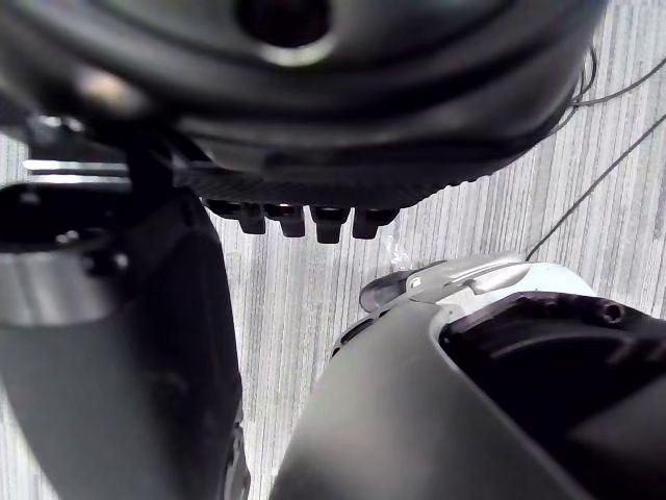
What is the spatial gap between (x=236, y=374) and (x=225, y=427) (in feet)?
0.038

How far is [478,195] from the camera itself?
0.592m

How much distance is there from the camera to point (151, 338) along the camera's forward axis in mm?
52

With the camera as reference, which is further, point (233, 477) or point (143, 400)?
point (233, 477)

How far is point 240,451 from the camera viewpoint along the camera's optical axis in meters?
0.085

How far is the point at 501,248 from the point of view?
599 mm

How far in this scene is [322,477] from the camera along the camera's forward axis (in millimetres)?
66

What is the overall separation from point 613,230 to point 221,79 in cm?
77.7

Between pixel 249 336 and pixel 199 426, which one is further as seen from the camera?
pixel 249 336

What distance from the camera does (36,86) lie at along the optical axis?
0.045 m

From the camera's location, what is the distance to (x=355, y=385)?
0.084 m

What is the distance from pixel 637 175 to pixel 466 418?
77.2cm

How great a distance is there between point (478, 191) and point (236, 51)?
2.035ft

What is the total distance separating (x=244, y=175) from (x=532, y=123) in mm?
57

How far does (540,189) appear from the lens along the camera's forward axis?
59.2cm

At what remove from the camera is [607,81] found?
0.569 metres

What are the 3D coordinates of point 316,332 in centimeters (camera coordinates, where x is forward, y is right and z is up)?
(61.9, -4.3, -15.6)

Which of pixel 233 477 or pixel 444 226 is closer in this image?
pixel 233 477

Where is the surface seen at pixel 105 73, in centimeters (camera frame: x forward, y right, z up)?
(4.5, -3.3, 2.6)

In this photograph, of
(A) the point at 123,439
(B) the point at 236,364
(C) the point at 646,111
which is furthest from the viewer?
(C) the point at 646,111

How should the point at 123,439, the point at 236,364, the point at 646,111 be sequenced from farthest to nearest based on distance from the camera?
the point at 646,111 → the point at 236,364 → the point at 123,439

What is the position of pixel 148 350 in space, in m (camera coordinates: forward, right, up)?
(0.052, -0.032, -0.016)

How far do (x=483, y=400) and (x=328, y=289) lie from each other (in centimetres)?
55.0
